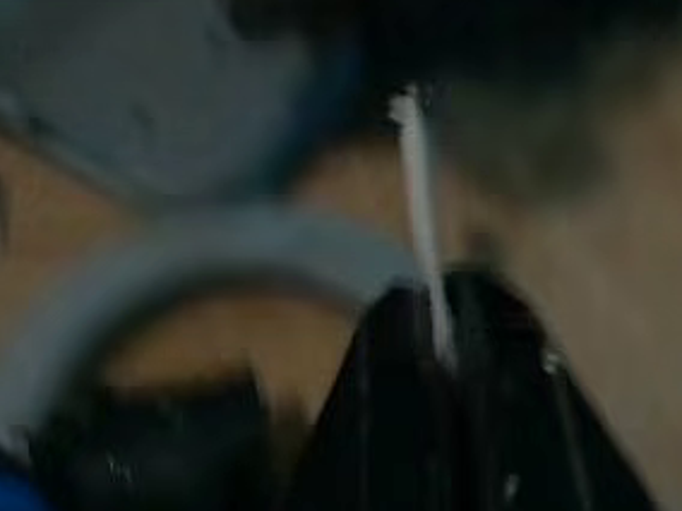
Prompt: Taking depth into account, what's the distance between the spot at pixel (447, 483) and the spot at pixel (301, 101)?
Response: Around 3.6 inches

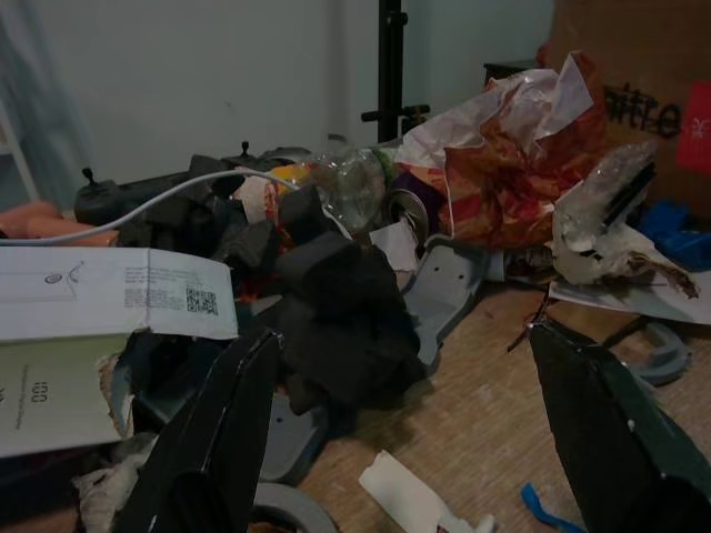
Prompt: Taking depth into account, what's the distance between the spot at pixel (80, 391) and the spot at pixel (389, 359)?
Response: Around 5.1 inches

